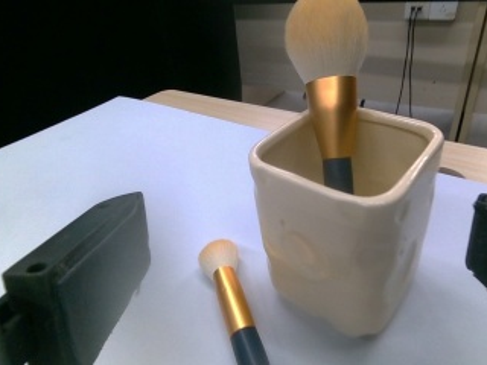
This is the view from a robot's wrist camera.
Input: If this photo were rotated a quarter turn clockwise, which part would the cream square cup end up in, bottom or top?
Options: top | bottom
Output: bottom
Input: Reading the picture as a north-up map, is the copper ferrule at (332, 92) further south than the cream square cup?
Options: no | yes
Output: no
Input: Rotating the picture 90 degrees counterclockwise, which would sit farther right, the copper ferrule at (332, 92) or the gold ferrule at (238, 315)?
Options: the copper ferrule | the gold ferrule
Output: the gold ferrule
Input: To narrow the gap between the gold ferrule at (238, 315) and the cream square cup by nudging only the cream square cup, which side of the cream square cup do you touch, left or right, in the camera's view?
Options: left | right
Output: right
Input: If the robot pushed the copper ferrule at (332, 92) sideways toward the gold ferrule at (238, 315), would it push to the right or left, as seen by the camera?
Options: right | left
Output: left
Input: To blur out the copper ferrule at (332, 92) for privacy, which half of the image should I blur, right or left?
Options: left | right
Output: right
